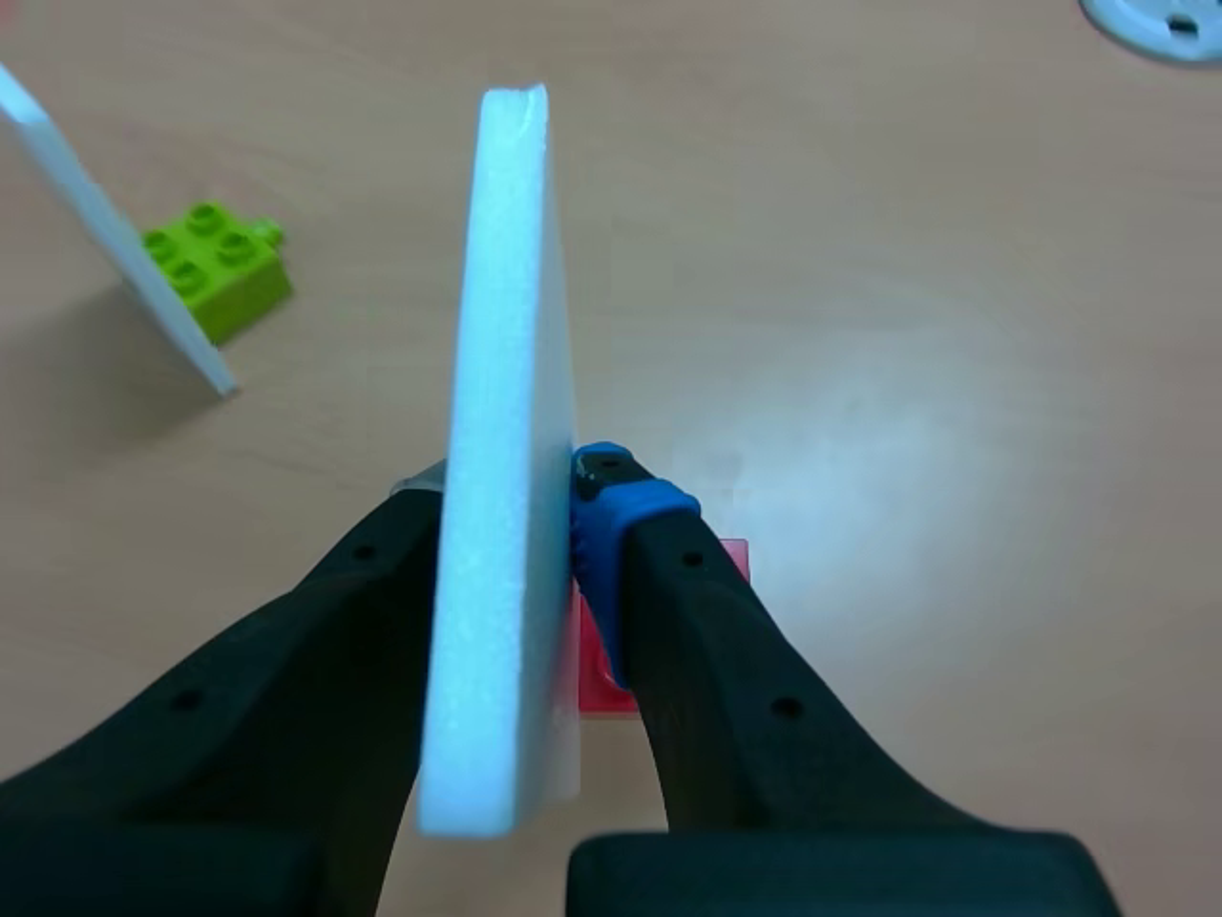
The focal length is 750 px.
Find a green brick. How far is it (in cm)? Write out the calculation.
Location: (216, 274)
Opposite edges: (191, 207), (265, 315)
Size in the image = √((265 - 191)² + (315 - 207)²) = 131 px
True size ≈ 3.8 cm
Depth = focal length × true size / size in the image = 750 × 3.8 / 131 = 21.8 cm
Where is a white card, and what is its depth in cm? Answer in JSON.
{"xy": [501, 480], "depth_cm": 7.4}
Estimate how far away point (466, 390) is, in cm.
7.8
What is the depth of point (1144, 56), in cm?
31.1
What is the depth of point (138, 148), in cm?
26.4
